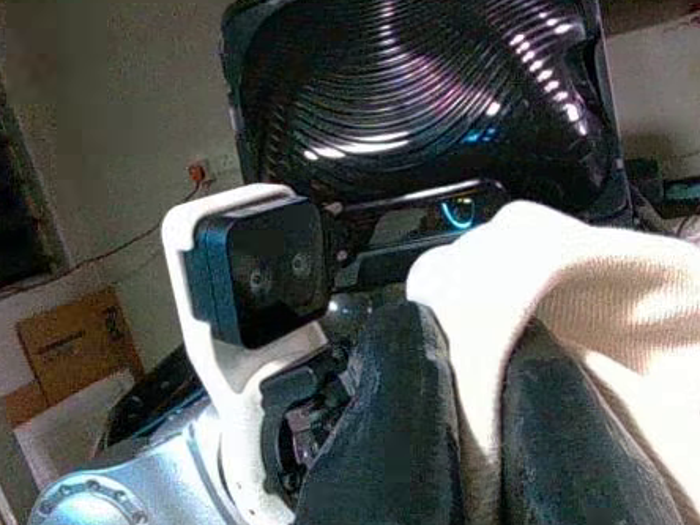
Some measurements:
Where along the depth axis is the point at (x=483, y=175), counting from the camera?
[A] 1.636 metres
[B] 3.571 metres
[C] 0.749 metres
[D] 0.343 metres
C
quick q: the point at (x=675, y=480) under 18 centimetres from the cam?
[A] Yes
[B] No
A
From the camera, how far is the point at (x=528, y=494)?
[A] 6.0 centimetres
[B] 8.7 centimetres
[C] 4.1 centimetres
A
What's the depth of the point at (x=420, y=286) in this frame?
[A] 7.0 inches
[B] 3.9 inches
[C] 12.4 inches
B
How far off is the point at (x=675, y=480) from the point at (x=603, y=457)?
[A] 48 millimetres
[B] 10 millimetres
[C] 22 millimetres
C
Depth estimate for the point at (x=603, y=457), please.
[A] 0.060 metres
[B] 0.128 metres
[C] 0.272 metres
A
